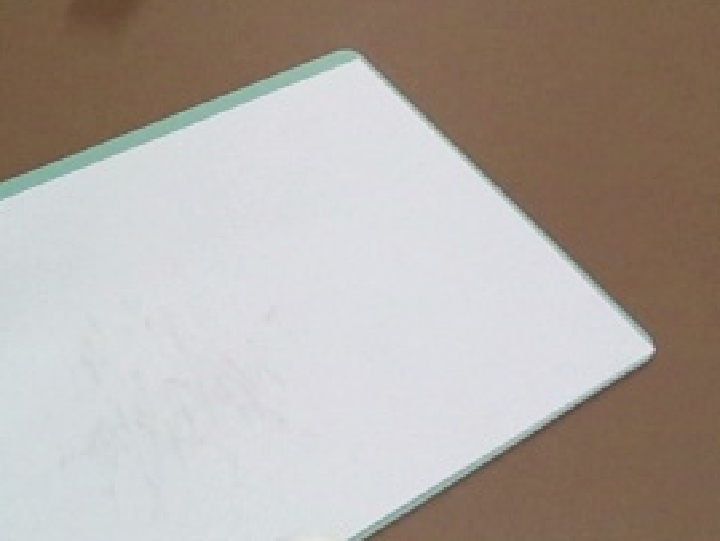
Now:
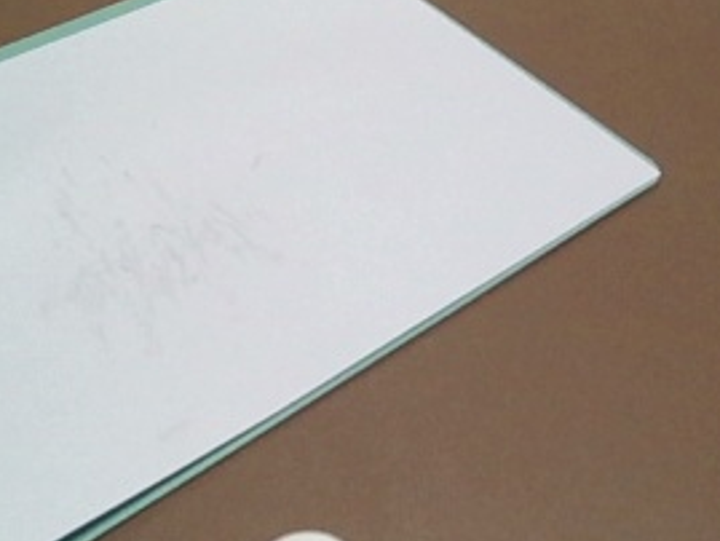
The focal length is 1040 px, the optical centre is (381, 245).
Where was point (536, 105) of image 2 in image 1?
[543, 266]
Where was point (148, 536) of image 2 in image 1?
out of view
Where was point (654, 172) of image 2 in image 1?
[649, 348]
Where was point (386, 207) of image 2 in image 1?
[389, 372]
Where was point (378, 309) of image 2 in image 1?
[372, 484]
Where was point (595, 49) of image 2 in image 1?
[607, 203]
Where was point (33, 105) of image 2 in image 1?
[65, 237]
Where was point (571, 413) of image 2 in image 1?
out of view
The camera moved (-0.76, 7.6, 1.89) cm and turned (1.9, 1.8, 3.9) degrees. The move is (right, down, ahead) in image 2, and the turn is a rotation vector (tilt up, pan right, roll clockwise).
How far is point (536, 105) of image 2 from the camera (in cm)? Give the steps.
Same point in image 1: (543, 266)
Lens distortion: small
Corrected for the turn = (543, 266) rotated by (-1.9, -1.8, -3.9) degrees = (512, 290)
Disparity in y = 290 - 105 = 185 px
Pixels from centre = 290 - 245 = 45 px
Depth = (focal length × move down - pixels from centre × move ahead) / disparity = (1040 × 7.6 - 45 × 1.89) / 185 = (7904 - 85.05) / 185 = 7818.95 / 185 = 42.3 cm
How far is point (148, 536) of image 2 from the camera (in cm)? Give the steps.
Same point in image 1: out of view, so can't triangulate
Depth by eye ≈ 28.7 cm
